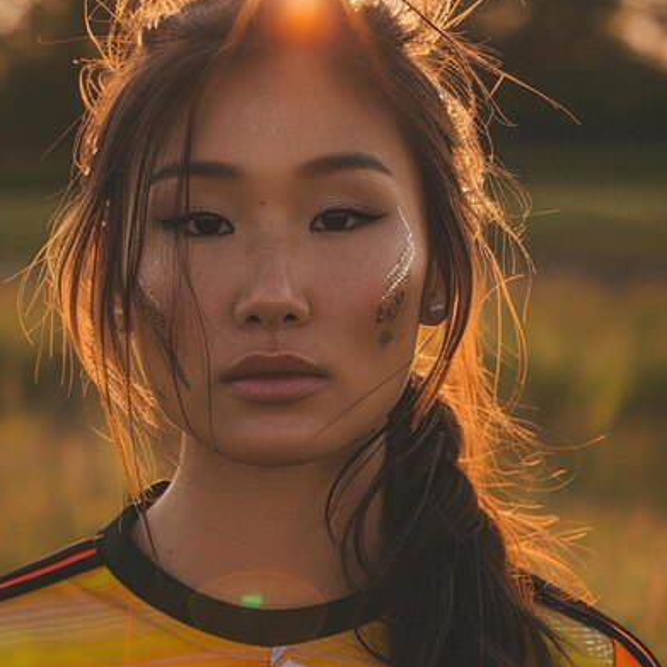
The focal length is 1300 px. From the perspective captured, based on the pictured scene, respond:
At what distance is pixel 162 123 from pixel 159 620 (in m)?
0.60

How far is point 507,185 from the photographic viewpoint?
214 cm

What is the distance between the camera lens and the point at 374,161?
5.15ft

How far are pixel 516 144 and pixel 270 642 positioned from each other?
41.6 m

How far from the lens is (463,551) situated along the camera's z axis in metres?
1.71

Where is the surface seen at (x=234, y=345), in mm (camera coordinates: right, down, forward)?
(-113, 14, 1481)

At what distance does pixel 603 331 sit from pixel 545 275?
8.04 metres

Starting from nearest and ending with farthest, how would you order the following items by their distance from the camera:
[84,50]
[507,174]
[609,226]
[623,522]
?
[507,174]
[623,522]
[609,226]
[84,50]

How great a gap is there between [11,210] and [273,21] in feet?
92.3

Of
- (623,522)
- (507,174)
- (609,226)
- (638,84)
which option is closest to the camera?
(507,174)

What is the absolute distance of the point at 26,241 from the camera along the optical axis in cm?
2104

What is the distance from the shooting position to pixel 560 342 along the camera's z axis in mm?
7157

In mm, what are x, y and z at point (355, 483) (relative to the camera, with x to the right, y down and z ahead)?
(28, 191, 1652)

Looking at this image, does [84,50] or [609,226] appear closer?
[609,226]

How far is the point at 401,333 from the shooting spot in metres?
1.58

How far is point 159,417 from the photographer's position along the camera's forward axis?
76.3 inches

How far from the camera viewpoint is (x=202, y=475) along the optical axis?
161 cm

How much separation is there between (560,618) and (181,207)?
27.6 inches

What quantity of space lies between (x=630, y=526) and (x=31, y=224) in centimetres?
2084

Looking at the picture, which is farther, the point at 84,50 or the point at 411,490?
the point at 84,50

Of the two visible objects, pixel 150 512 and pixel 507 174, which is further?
pixel 507 174

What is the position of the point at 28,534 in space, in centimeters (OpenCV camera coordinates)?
(-96, 63, 405)

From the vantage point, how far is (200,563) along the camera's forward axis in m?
1.57
